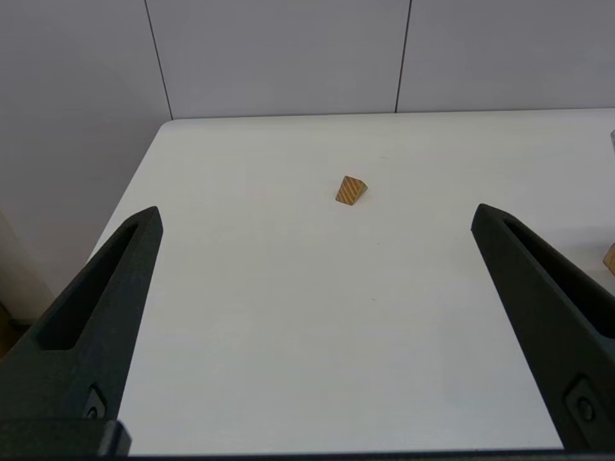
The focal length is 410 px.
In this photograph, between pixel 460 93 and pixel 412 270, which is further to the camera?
pixel 460 93

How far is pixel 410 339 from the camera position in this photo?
14.99 inches

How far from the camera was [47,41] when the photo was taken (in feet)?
2.112

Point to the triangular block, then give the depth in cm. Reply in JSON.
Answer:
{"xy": [351, 189], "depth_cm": 54.1}

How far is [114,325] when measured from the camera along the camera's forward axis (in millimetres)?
80

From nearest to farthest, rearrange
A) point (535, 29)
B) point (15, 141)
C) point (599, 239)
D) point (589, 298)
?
1. point (589, 298)
2. point (599, 239)
3. point (535, 29)
4. point (15, 141)

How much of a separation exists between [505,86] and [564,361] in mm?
750

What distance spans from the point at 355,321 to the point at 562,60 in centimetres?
60.4

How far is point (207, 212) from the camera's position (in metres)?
0.524

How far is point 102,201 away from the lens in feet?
2.790

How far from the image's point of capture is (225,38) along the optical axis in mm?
653

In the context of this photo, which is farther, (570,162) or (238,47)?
(238,47)

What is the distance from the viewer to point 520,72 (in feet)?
2.314

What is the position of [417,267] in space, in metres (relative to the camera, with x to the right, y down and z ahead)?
(0.118, 0.041, 0.449)

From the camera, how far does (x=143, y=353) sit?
0.366 meters

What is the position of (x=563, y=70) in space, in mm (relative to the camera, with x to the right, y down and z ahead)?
(427, -268, 705)

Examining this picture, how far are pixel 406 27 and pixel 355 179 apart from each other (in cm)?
28.9

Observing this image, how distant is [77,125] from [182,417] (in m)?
0.627
